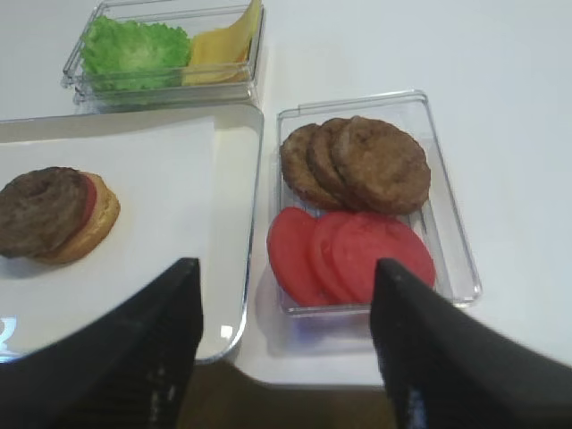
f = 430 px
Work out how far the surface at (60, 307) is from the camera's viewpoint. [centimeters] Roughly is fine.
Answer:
approx. 37 centimeters
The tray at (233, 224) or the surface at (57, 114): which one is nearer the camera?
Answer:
the tray at (233, 224)
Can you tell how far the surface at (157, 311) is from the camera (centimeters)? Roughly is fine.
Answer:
approx. 9 centimeters
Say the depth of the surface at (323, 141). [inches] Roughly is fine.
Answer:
approx. 14 inches
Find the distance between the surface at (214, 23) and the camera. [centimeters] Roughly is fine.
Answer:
approx. 54 centimeters
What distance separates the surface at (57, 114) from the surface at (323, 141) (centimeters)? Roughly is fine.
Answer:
approx. 33 centimeters
